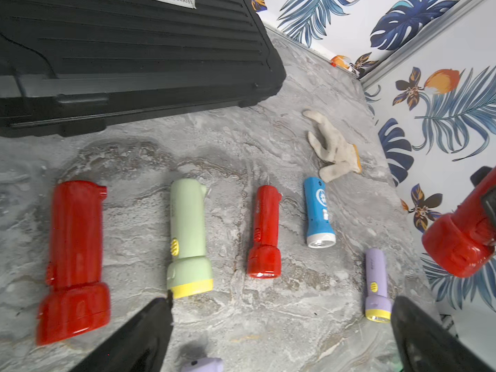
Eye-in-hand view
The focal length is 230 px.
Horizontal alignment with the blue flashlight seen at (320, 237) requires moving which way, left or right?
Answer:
Right
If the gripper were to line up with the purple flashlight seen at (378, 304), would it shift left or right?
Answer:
Right
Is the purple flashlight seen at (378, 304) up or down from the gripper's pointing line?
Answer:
Down
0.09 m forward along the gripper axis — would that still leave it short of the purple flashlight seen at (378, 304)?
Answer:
Yes
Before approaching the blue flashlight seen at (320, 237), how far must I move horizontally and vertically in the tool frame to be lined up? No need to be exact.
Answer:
Right by 0.06 m / down by 0.16 m
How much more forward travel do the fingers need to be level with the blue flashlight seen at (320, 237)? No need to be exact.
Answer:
~0.23 m
